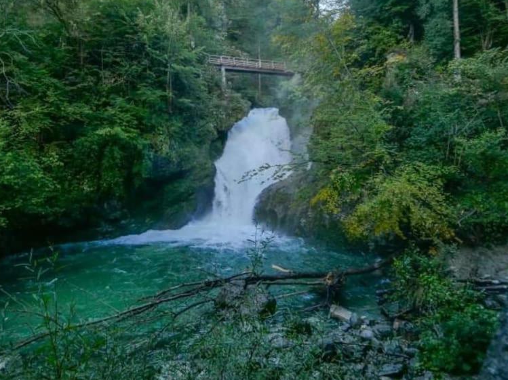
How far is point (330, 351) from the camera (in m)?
3.683
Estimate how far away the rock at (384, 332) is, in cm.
471.9
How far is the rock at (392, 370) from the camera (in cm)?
329.9
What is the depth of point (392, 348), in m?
3.762
